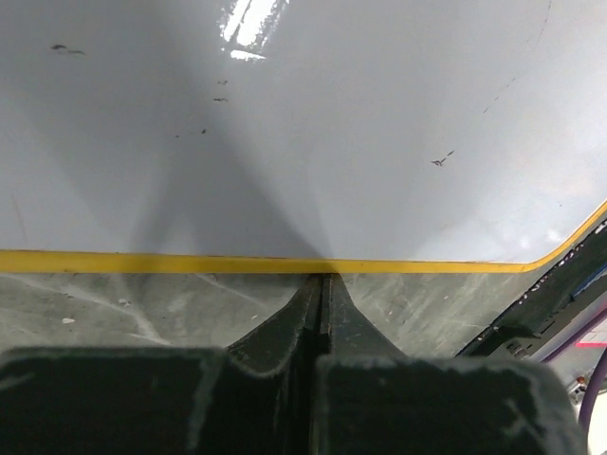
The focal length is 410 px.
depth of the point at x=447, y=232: 16.3 centimeters.
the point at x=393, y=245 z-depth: 15.3 centimeters.
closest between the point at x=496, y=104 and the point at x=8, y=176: The point at x=8, y=176.
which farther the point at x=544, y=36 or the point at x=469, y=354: The point at x=469, y=354.
